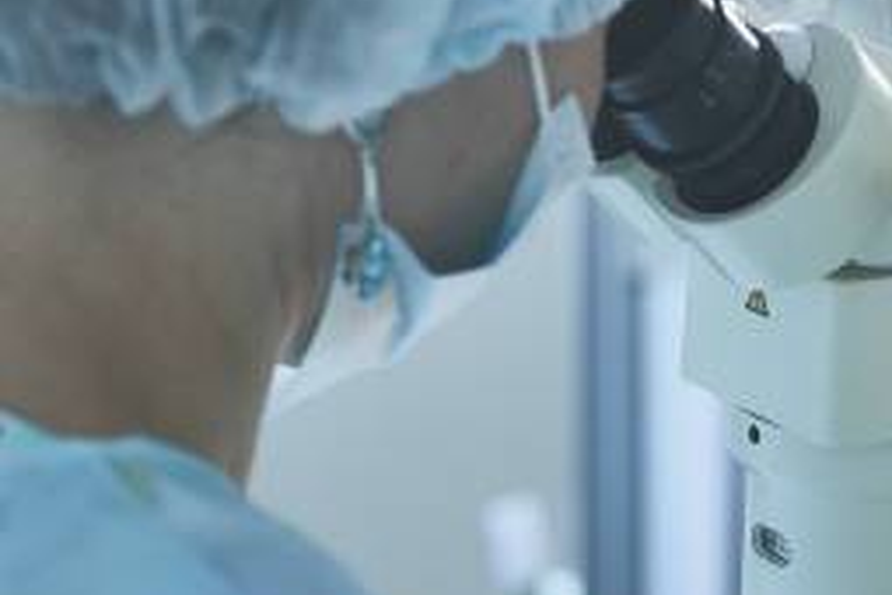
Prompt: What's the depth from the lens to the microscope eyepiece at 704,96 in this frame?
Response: 142 cm

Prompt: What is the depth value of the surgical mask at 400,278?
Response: 143 cm

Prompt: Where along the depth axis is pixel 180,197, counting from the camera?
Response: 138 cm

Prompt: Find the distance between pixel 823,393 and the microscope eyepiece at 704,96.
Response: 10 cm

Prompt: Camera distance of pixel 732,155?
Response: 143 cm

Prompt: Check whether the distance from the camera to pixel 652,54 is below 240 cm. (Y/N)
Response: Y

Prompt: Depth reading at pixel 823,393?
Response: 145 cm

